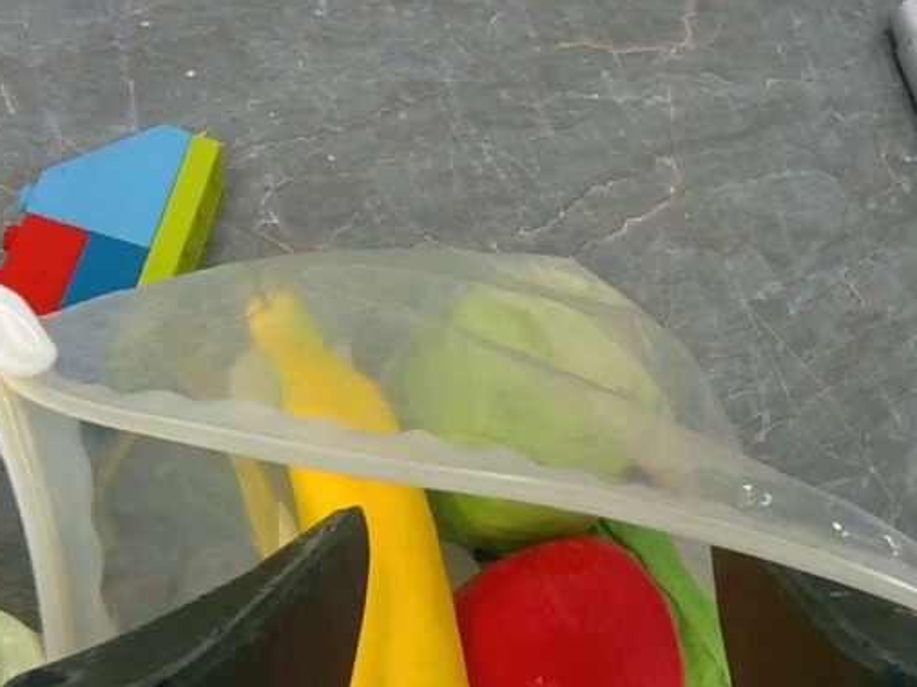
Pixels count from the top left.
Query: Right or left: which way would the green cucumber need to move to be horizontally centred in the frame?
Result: Left.
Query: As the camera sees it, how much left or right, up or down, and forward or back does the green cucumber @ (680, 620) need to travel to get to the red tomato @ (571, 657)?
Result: 3.7 centimetres left; 0.1 centimetres down; 3.9 centimetres back.
